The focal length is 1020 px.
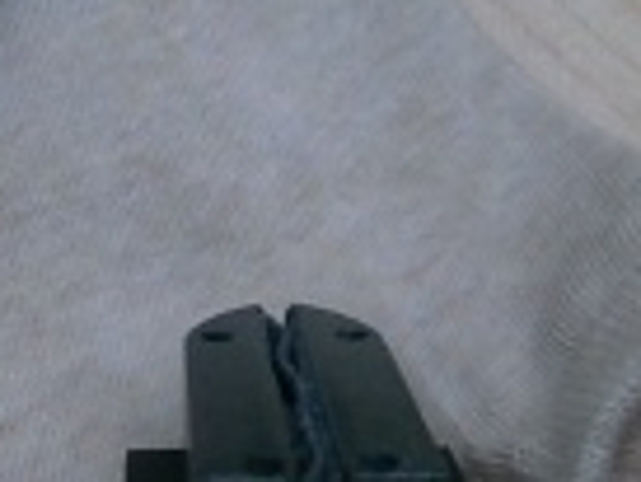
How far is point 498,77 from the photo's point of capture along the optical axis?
12.5 centimetres

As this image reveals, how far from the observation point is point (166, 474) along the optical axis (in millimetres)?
77

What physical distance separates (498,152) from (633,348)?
0.028m

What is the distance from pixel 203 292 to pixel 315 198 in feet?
0.054

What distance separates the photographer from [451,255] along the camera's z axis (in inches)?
4.36

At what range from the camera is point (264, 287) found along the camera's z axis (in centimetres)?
10.9

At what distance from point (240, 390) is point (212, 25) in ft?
0.195

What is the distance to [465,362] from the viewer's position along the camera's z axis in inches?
4.14

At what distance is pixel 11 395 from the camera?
105 millimetres

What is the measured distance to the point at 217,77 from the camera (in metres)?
0.119

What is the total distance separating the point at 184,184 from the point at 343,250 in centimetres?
1.9

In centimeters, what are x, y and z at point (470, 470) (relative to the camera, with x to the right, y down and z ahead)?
(1.4, 2.2, 10.0)

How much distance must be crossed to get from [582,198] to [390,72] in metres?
0.027

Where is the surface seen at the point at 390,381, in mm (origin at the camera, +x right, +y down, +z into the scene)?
(5, 11, 78)

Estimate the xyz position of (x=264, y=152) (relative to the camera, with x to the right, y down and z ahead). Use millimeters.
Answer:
(-7, -10, 115)

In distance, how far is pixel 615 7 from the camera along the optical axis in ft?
0.458

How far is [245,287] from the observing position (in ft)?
0.357
